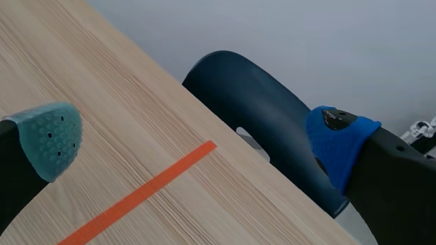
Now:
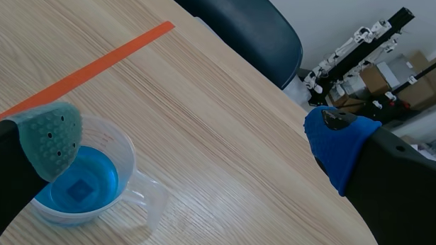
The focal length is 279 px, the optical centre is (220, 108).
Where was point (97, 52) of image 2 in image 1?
[134, 183]
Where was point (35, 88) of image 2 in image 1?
[65, 230]
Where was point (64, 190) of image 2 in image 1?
out of view
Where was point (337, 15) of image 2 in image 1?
[388, 107]
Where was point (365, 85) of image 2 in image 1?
hidden
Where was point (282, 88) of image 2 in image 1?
[334, 215]
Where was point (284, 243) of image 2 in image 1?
out of view
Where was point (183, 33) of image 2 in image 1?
[224, 153]
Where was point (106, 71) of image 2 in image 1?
[141, 206]
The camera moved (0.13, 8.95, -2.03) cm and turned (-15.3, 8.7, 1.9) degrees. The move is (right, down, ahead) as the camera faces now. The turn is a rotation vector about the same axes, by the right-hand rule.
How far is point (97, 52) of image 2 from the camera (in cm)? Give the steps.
Same point in image 1: (134, 183)
Lens distortion: small
Without the rotation = (134, 183) rotated by (15.3, -8.7, -1.9) degrees = (90, 112)
Parallax in y = 112 - 52 = 60 px
Pixels from centre = 112 - 108 = 4 px
Depth = (focal length * move down - pixels from centre * move ahead) / parallax = (279 * 8.95 - 4 * (-2.03)) / 60 = (2497.05 - (-8.12)) / 60 = 2505.17 / 60 = 41.8 cm
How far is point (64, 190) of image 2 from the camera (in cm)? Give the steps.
Same point in image 1: out of view, so can't triangulate
Depth by eye ≈ 28.1 cm
